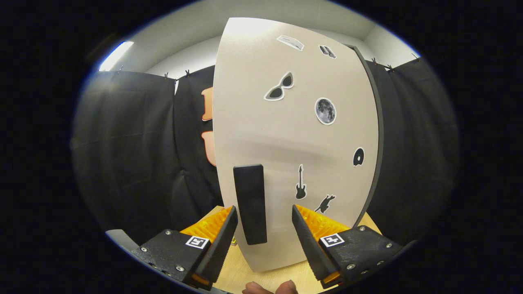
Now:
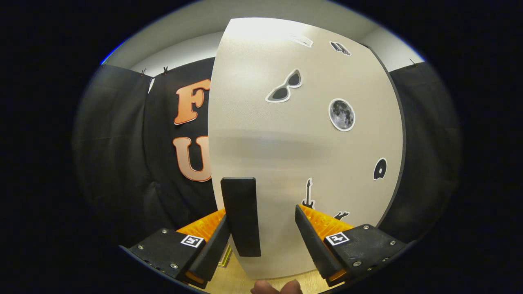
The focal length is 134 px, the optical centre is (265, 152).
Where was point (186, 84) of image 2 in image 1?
[209, 85]
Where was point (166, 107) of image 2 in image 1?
[193, 106]
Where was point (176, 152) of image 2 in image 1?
[205, 144]
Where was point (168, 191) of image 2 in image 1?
[196, 178]
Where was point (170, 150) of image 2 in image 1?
[199, 143]
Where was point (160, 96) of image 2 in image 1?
[187, 96]
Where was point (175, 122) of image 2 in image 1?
[203, 119]
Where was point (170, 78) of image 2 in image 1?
[194, 80]
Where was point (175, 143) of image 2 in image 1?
[203, 137]
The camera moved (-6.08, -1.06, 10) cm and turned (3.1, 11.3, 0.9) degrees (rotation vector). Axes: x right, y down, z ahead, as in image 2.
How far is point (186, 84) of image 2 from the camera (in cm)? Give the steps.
Match in image 1: (209, 85)
Lens distortion: too large to triangulate
Depth by eye: about 61.4 cm
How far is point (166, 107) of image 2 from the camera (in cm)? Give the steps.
Match in image 1: (193, 106)
Lens distortion: too large to triangulate
Depth by eye: about 63.1 cm
